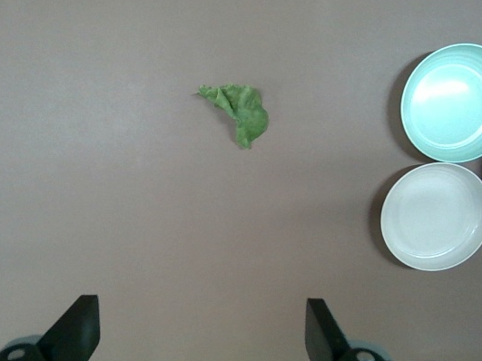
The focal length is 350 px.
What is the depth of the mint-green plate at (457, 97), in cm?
58.6
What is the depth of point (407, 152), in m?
0.627
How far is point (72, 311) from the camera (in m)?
0.132
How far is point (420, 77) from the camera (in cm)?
59.8
